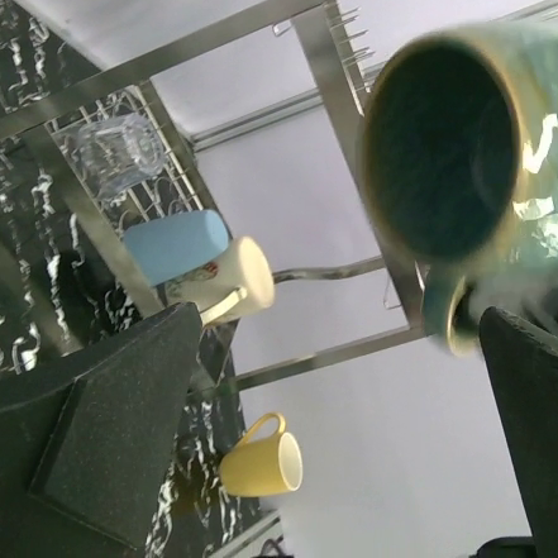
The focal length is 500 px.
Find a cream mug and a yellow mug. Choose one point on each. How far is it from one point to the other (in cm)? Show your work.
Cream mug: pixel (237, 281), depth ≈ 61.5 cm
Yellow mug: pixel (262, 452), depth ≈ 70.3 cm
Offset in the image plane ≈ 24.9 cm
Depth offset = 70.3 - 61.5 = 8.8 cm
Distance = √(offset in the image plane² + depth offset²) = √(24.9² + 8.8²) = 26.4 cm
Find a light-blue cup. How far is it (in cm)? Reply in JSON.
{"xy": [172, 244], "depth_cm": 56.8}
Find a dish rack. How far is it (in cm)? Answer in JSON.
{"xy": [192, 43], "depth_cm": 44.4}
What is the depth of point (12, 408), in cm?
7.2
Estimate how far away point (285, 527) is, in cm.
84.8
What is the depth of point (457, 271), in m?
0.214
